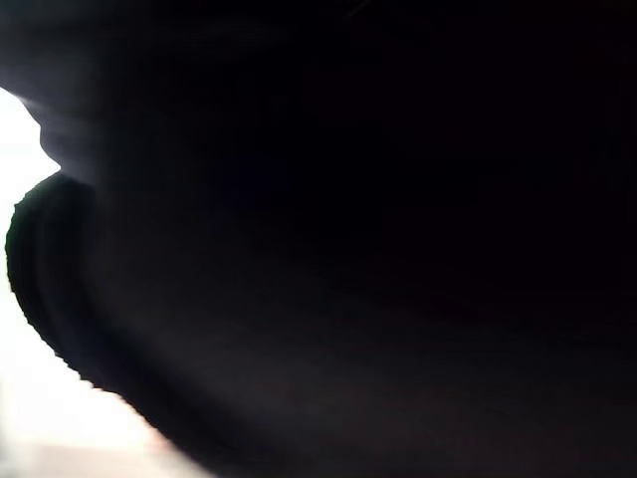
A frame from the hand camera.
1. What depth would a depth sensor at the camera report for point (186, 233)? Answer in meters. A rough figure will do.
0.07 m
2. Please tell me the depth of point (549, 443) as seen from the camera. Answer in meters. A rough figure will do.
0.07 m
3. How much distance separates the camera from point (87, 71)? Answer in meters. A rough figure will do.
0.08 m
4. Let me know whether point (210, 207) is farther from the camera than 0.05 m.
Yes
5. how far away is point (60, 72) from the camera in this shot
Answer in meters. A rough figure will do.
0.08 m
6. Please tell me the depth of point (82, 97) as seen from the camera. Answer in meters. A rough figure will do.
0.07 m
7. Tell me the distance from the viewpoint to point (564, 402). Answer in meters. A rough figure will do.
0.07 m
